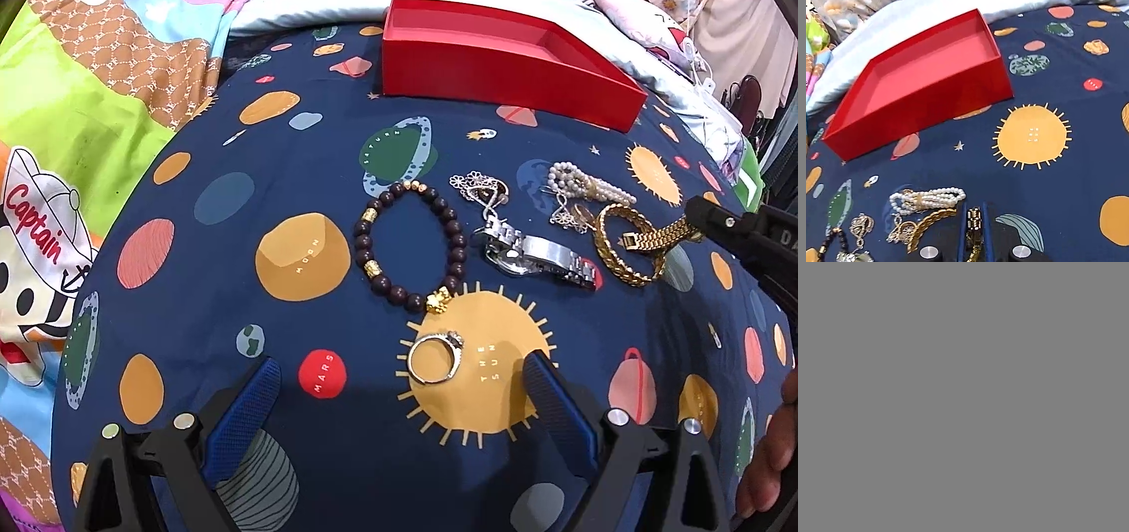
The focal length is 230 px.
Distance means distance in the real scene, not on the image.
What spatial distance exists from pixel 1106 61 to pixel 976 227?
23.3 cm

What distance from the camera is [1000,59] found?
0.202 meters

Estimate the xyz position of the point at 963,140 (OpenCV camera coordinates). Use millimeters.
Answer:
(-4, 9, 221)

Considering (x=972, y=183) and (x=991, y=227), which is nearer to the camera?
(x=991, y=227)

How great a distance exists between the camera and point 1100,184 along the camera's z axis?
0.138 m

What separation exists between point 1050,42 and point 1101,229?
0.847 feet

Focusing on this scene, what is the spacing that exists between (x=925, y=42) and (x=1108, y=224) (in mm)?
413

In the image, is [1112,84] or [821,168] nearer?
[1112,84]

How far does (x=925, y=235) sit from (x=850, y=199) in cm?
12.3

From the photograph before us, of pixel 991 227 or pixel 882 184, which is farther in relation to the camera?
pixel 882 184

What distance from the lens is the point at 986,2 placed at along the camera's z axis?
454 mm

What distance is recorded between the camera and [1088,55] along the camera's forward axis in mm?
242

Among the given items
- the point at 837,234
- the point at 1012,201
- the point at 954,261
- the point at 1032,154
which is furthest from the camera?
the point at 837,234

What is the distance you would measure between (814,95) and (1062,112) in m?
0.602

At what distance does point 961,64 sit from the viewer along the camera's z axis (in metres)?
0.336

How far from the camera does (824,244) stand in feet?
0.634

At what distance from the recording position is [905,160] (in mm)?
235

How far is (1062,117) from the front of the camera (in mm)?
191

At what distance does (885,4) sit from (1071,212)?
1.284 metres

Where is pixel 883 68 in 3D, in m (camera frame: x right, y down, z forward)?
(-0.173, -0.132, 0.436)

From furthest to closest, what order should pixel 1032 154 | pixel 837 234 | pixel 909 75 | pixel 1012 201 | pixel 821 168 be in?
pixel 909 75, pixel 821 168, pixel 837 234, pixel 1032 154, pixel 1012 201

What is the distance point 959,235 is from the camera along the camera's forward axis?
0.087 m

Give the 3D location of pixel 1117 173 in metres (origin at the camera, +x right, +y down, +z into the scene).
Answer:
(0.109, 0.028, 0.136)
